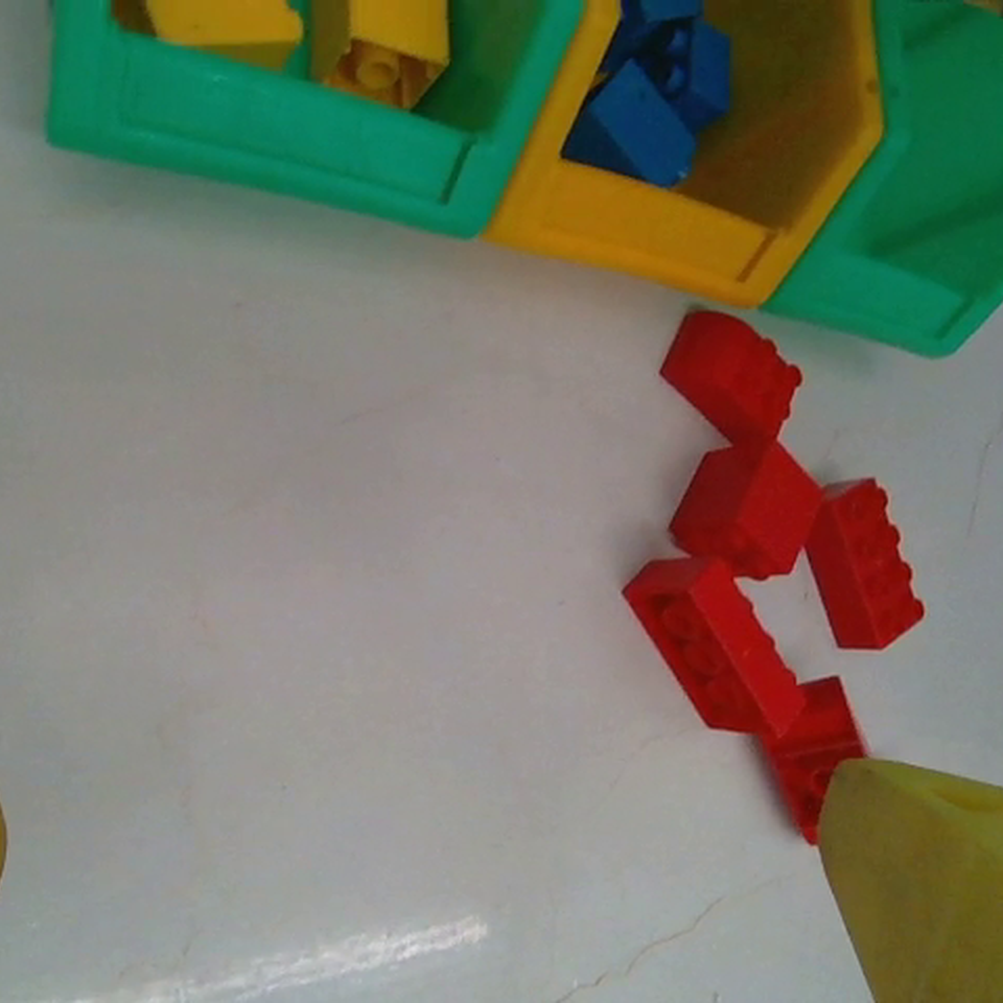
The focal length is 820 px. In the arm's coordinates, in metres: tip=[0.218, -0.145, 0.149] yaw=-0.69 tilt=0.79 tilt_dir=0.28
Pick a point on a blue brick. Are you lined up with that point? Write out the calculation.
Blue brick: at (630, 130)
Where the gripper would land if lowered vertically: (150, 719)
Gap right in the image ~ 0.139 m
Gap up in the image ~ 0.185 m
Image right, in the arm's axes = (cos(yaw), sin(yaw)) = (cos(-0.69), sin(-0.69)) = (0.771, -0.637)
Image up, in the arm's axes = (-sin(yaw), cos(yaw)) = (0.637, 0.771)
Move = gap right * image right + gap up * image up = 0.139 * (0.771, -0.637) + 0.185 * (0.637, 0.771) = (0.225, 0.054) m
Target = tip + move = (0.218, -0.145) + (0.225, 0.054) = (0.443, -0.091) m
Length of the move = sqrt(0.225**2 + 0.054**2) = 0.231 m
Lined up (within 0.02 m)? 0.231 >= 0.02, so no
